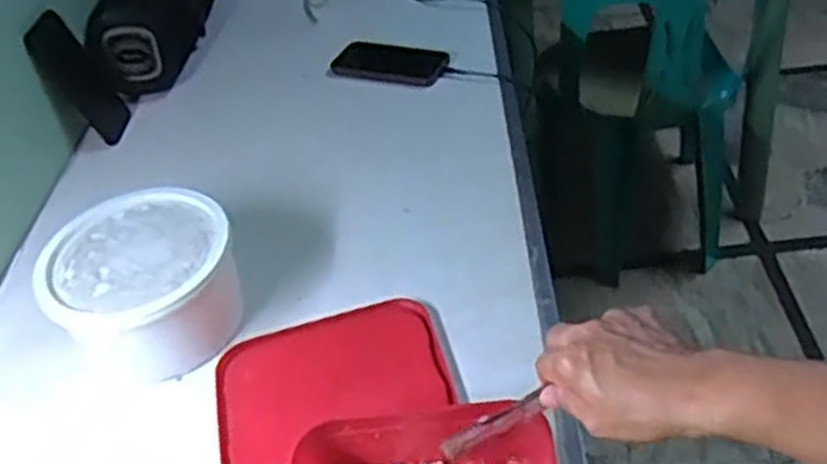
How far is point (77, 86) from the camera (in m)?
1.03
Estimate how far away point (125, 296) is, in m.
0.72
